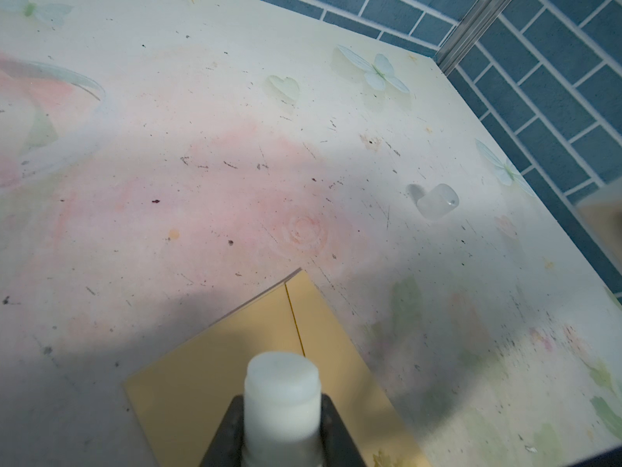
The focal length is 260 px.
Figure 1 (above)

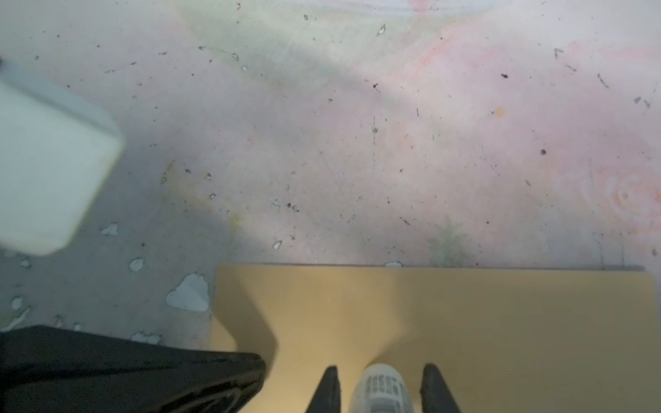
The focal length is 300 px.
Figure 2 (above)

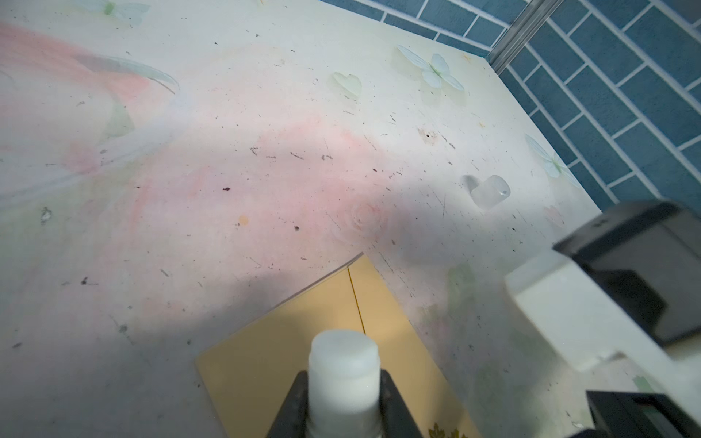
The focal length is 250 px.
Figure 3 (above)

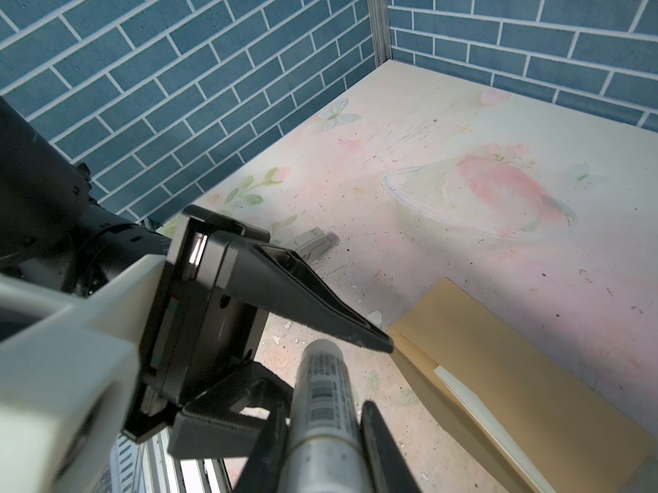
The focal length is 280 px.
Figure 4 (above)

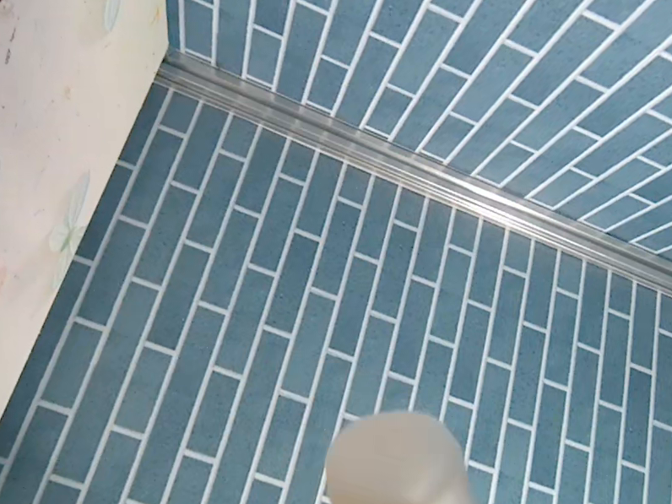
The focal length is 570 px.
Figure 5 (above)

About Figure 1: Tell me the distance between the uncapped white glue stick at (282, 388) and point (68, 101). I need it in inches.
8.0 in

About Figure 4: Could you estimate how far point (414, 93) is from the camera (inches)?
24.9 in

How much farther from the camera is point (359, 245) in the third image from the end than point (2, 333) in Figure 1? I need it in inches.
3.4 in

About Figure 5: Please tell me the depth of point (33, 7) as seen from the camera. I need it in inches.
14.1 in

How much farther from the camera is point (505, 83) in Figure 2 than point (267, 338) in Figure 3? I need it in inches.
1.6 in

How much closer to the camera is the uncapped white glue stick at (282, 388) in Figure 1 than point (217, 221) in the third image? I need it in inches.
3.1 in

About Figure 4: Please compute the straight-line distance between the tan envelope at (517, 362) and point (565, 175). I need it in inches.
10.9 in

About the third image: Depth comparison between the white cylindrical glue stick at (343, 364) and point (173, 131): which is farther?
point (173, 131)

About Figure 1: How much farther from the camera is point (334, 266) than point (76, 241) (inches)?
2.8 in

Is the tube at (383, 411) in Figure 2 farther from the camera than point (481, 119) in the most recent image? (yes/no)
no

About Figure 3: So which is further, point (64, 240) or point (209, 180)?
point (209, 180)

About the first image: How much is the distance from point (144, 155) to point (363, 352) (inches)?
7.1 in

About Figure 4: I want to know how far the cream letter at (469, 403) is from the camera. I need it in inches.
11.5 in

